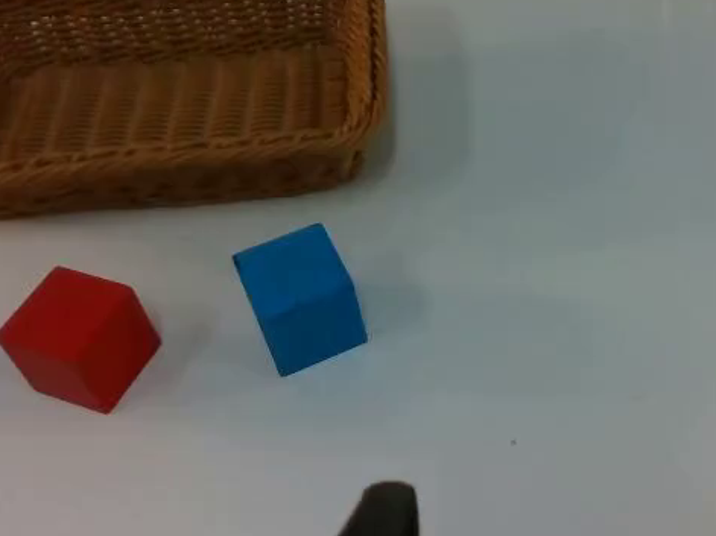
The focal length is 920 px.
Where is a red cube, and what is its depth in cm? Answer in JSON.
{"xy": [79, 339], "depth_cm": 44.8}
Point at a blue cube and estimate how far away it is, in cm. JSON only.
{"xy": [300, 296], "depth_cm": 45.6}
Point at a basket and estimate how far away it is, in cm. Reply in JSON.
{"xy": [178, 79], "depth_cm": 63.7}
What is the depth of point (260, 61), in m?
0.64
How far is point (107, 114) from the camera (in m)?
0.62
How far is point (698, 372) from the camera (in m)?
0.47
